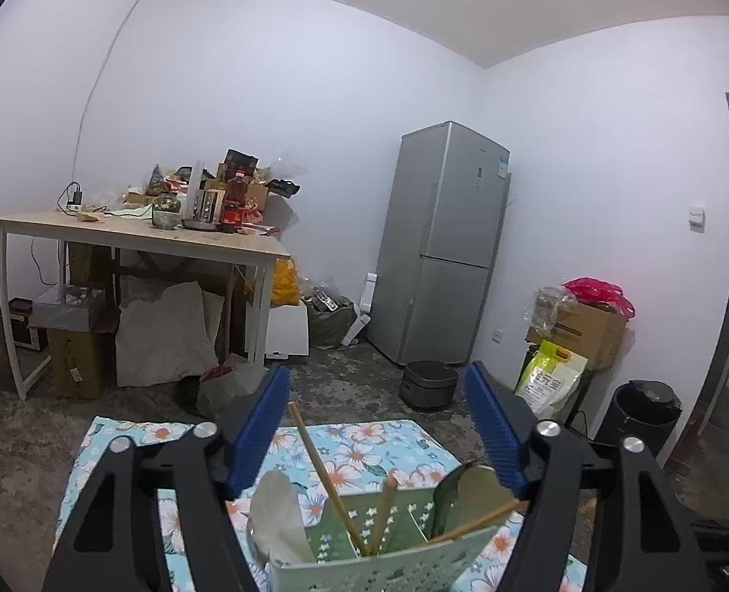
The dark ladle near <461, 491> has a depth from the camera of 0.220 m.
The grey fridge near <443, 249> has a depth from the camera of 1.936 m.
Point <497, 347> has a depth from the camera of 2.131 m.
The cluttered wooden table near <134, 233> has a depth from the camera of 0.742 m.
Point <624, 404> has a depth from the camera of 1.034 m.
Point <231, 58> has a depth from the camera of 1.659 m.
